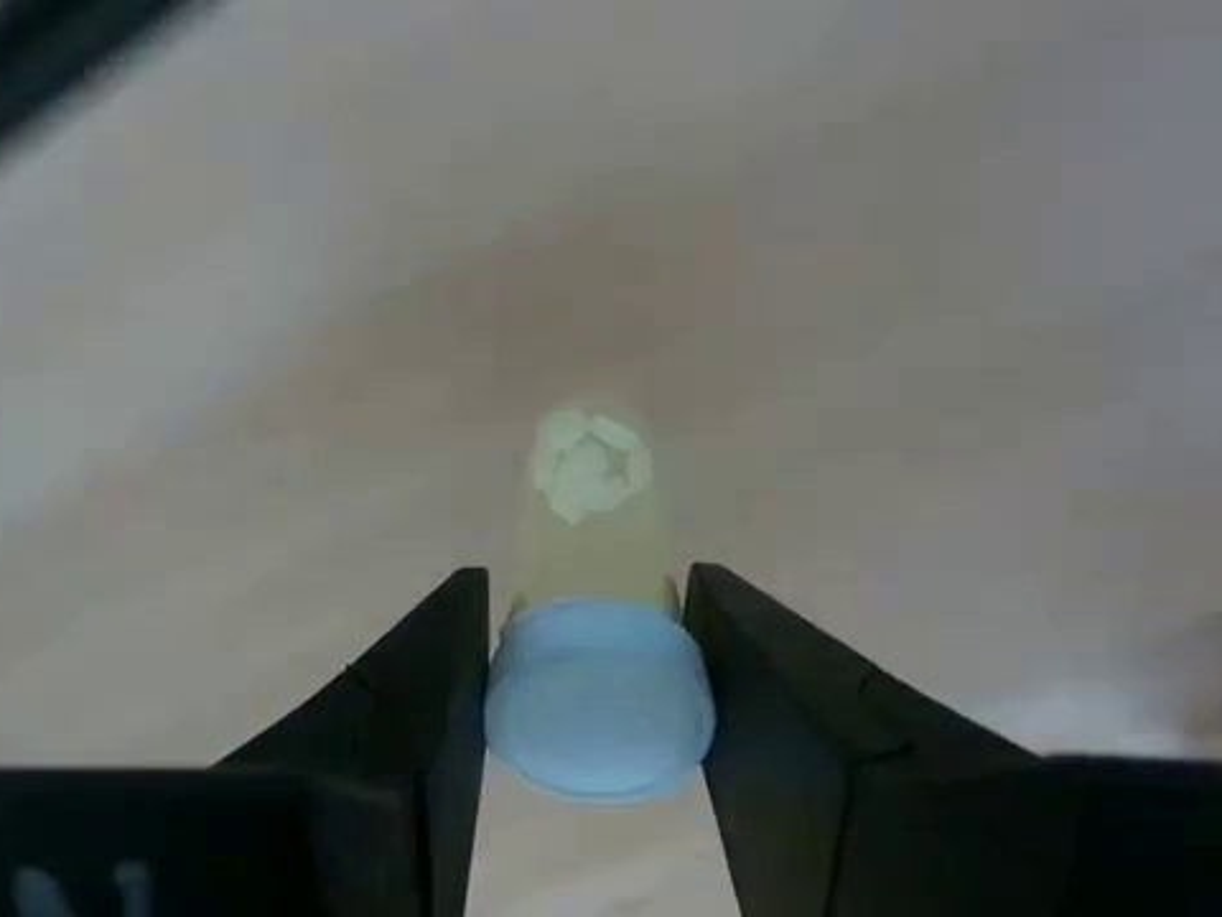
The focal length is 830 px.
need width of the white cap Around 2.4cm.
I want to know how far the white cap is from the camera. Around 8.8cm.
